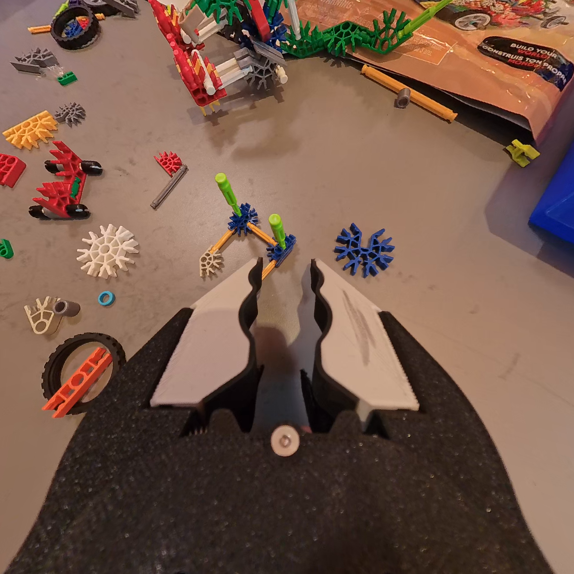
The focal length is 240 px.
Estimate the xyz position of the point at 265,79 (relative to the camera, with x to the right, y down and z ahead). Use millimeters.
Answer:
(-18, -178, 206)

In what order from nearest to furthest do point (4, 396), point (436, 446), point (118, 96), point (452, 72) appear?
point (436, 446) < point (4, 396) < point (452, 72) < point (118, 96)

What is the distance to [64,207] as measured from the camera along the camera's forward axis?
167 mm

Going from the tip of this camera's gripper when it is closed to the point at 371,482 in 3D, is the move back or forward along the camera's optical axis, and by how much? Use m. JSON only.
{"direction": "back", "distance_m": 0.107}

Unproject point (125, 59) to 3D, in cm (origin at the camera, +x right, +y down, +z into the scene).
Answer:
(-14.7, -20.7, 21.9)

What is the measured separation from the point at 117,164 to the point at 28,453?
196 millimetres

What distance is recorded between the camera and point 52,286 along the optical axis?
162 millimetres

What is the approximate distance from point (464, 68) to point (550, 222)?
0.129 meters

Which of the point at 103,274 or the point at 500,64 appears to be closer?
the point at 103,274

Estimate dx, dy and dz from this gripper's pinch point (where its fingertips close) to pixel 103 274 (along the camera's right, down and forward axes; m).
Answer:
(-0.121, 0.007, 0.006)

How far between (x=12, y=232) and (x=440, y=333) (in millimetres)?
300

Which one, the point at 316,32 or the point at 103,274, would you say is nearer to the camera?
the point at 103,274

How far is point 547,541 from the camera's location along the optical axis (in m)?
0.117

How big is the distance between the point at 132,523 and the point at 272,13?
27.5 cm

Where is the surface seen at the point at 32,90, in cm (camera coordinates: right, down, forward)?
(-22.4, -17.2, 21.1)

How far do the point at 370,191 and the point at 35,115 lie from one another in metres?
0.285

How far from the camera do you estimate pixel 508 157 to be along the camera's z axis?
0.178 metres

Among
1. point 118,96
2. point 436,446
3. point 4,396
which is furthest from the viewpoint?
point 118,96

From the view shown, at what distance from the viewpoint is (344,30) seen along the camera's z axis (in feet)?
0.639

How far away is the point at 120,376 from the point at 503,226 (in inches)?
8.90

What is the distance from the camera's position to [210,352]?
0.250ft

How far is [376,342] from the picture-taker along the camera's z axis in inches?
3.19

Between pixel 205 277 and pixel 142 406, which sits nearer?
pixel 142 406

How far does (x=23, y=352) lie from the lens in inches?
5.91

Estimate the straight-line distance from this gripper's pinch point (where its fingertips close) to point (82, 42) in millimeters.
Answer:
289

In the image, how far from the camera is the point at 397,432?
2.24 inches

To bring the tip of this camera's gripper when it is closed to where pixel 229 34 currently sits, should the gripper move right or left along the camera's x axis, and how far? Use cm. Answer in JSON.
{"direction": "left", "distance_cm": 4.7}
